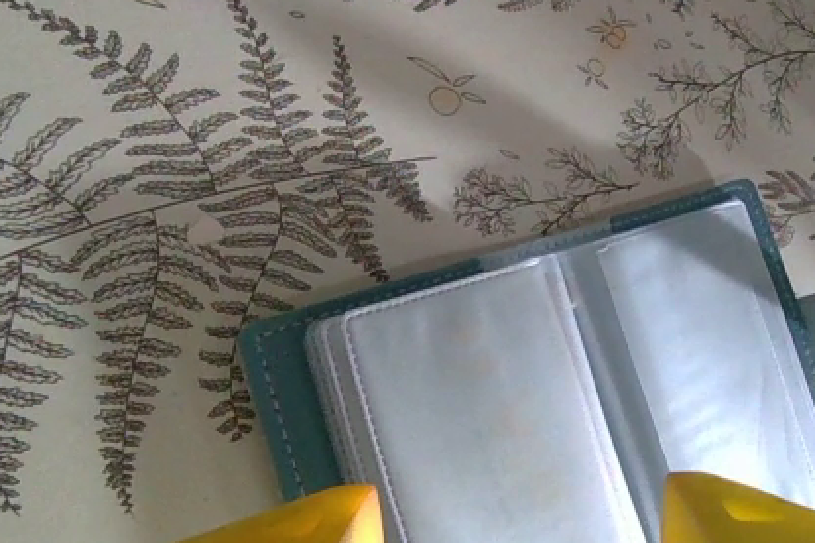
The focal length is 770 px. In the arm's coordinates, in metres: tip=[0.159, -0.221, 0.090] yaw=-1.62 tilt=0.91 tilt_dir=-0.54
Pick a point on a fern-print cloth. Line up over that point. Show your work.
Fern-print cloth: pixel (250, 38)
Where the gripper would land: (330, 507)
Error right in the picture ≈ -0.026 m
Error up in the picture ≈ 0.102 m
Picture right, in the arm's axes = (cos(yaw), sin(yaw)) = (cos(-1.62), sin(-1.62)) = (-0.049, -0.999)
Picture up, in the arm's axes = (-sin(yaw), cos(yaw)) = (0.999, -0.049)
Move = error right · picture right + error up · picture up = -0.026 · (-0.049, -0.999) + 0.102 · (0.999, -0.049) = (0.103, 0.021) m
New position = tip + move = (0.159, -0.221) + (0.103, 0.021) = (0.262, -0.200) m
Length of the move = √(0.103² + 0.021²) = 0.105 m
Lined up before the move (within 0.02 m)? 0.105 ≥ 0.02, so no
